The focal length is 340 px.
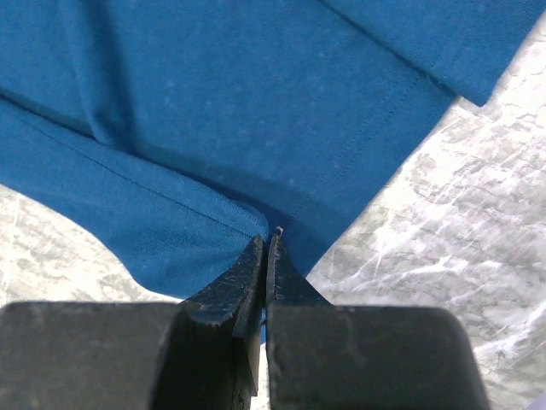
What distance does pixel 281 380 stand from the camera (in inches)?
1.15

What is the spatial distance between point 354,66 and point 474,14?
50mm

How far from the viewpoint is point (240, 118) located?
164 mm

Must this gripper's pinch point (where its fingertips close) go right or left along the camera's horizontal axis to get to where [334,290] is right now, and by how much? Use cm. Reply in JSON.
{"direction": "right", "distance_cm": 3.5}

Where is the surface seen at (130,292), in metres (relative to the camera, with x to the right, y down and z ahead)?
(-0.092, 0.055, 0.205)

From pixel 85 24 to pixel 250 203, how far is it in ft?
0.39

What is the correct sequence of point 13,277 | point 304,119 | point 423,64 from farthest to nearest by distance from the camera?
point 13,277 > point 304,119 > point 423,64

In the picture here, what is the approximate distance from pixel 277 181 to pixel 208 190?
0.04 metres

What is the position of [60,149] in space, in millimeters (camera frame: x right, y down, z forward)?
(-119, -29, 181)

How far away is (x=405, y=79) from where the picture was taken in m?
0.15

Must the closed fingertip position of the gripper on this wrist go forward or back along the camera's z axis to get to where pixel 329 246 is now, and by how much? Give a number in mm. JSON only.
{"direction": "forward", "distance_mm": 23}

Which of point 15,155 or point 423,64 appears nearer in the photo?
point 423,64

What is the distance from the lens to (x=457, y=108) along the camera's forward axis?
0.15m

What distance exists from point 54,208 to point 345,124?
17.0cm

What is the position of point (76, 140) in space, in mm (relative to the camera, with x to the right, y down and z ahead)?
(-109, -34, 178)

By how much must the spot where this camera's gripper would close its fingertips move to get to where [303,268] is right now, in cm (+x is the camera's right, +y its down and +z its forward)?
(1.8, 1.6, 2.9)

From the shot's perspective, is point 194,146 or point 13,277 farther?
point 13,277

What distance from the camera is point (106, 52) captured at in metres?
0.17

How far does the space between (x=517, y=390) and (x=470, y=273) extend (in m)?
0.07

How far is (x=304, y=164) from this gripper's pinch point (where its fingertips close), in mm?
44

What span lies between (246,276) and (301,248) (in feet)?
0.27

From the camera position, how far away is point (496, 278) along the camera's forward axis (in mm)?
165

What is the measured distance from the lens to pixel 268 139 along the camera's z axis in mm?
164

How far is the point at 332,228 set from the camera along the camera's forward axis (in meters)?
0.17

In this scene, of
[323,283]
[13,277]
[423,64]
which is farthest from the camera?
[13,277]

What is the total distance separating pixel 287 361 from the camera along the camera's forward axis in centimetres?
3.0

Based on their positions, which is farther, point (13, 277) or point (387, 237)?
point (13, 277)
